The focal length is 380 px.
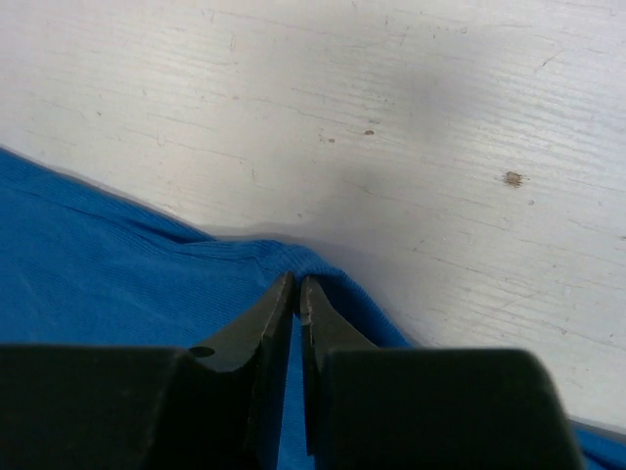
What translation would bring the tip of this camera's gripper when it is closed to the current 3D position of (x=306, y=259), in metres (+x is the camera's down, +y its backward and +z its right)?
(-0.008, -0.016, 0.003)

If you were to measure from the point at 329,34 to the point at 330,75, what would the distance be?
1.4cm

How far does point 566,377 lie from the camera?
0.157 metres

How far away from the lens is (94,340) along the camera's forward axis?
0.723ft

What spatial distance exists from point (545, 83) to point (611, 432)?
14.4cm

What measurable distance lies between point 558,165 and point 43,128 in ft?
0.752

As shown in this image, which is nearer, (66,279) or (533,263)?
(533,263)

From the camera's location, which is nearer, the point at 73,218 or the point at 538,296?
the point at 538,296

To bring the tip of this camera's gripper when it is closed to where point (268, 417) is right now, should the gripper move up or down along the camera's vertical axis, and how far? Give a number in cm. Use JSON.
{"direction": "down", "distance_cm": 1.8}

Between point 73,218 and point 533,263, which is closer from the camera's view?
point 533,263

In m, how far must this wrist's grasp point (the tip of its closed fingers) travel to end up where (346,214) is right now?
0.036

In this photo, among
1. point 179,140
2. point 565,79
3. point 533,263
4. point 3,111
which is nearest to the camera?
point 565,79

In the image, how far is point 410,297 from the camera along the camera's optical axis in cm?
16.4

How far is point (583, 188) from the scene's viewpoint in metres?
0.135

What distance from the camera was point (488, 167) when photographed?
5.55 inches

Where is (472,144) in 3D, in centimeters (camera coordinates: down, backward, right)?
(-3.5, -14.0, 5.9)

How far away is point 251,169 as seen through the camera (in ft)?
0.544

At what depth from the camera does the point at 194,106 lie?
0.164m

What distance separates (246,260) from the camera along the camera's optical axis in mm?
178

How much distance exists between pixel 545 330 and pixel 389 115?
0.106 m

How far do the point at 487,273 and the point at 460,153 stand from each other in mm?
49

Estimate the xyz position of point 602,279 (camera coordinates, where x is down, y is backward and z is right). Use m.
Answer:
(0.014, -0.142, 0.108)

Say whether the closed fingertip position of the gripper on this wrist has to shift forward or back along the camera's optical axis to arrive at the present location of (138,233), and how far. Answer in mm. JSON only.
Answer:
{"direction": "forward", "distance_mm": 39}

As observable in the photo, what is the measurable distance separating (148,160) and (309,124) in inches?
3.14

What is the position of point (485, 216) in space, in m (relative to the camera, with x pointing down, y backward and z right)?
(-0.009, -0.146, 0.066)

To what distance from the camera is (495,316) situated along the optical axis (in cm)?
15.7

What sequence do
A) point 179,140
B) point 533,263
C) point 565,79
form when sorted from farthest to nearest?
point 179,140, point 533,263, point 565,79
